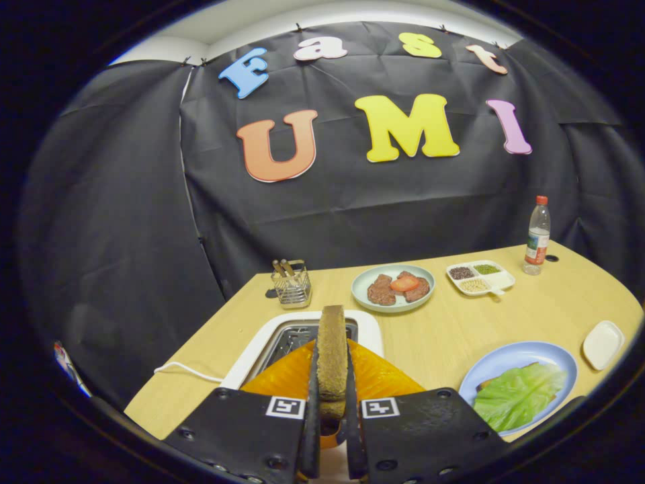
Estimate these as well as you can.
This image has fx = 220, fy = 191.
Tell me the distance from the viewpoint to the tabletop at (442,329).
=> Approximately 325 mm
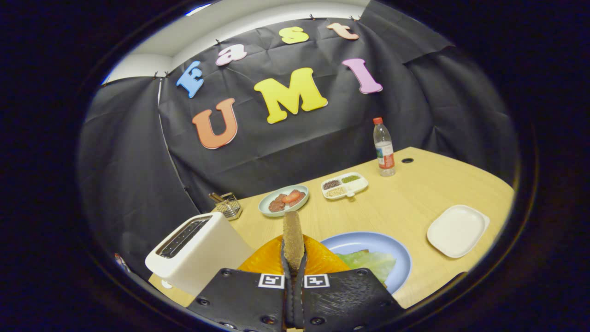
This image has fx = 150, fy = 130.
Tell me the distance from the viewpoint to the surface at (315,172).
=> Approximately 839 mm
